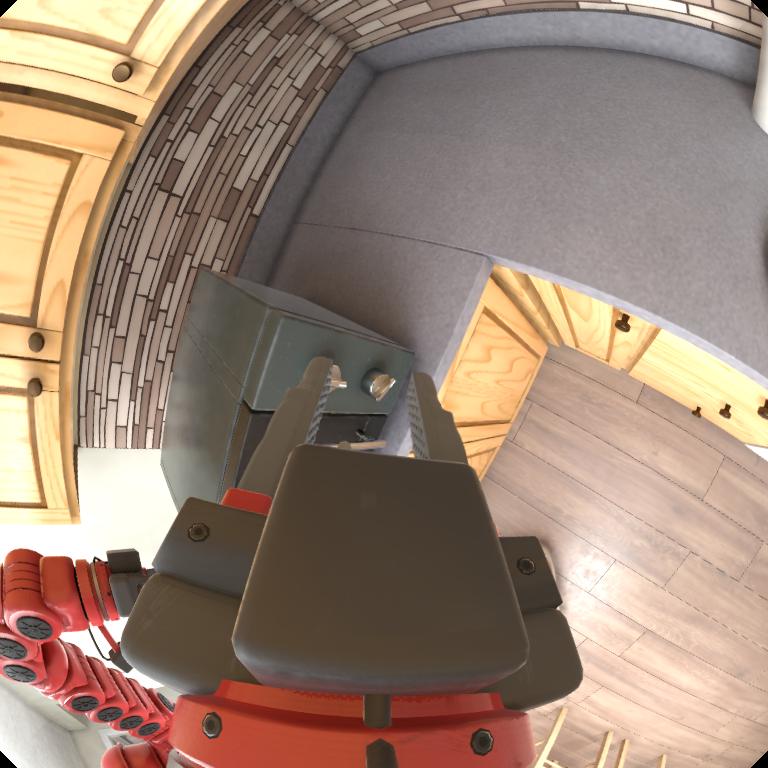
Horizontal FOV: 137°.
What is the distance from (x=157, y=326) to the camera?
2.232 ft

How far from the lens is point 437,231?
0.518 m

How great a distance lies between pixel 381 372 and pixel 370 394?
1.33 inches

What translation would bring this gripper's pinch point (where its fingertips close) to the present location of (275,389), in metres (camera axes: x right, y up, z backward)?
(-0.114, -0.009, -0.174)

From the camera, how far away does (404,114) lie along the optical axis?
0.596m

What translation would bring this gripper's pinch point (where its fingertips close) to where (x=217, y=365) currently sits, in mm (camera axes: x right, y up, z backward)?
(-222, 23, -232)

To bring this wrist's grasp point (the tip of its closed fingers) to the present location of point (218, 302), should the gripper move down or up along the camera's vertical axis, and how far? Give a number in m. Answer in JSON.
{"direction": "up", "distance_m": 0.119}

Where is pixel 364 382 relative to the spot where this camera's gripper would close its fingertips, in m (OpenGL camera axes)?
(-0.019, -0.001, -0.266)

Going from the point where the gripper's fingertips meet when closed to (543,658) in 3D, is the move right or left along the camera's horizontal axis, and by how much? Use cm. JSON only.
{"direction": "right", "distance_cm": 3.5}

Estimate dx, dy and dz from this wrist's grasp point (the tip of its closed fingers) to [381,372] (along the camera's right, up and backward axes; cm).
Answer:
(0.4, 1.3, -27.0)

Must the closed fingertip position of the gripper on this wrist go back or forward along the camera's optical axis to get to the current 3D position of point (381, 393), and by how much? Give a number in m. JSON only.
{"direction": "forward", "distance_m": 0.263}

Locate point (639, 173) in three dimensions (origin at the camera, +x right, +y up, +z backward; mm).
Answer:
(386, 318, -298)

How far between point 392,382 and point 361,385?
0.140ft

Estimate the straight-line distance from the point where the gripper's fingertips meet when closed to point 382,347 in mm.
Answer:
278

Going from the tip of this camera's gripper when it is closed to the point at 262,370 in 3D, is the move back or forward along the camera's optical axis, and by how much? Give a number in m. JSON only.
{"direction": "forward", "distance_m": 0.156}

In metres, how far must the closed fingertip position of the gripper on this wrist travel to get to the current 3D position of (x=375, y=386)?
0.264

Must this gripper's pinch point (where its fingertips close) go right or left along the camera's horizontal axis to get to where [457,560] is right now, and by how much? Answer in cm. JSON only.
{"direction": "right", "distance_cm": 1.6}

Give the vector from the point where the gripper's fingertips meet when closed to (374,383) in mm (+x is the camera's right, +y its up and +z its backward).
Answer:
(-6, -2, -260)

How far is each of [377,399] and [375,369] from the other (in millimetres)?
42

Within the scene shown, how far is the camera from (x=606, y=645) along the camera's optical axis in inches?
32.59
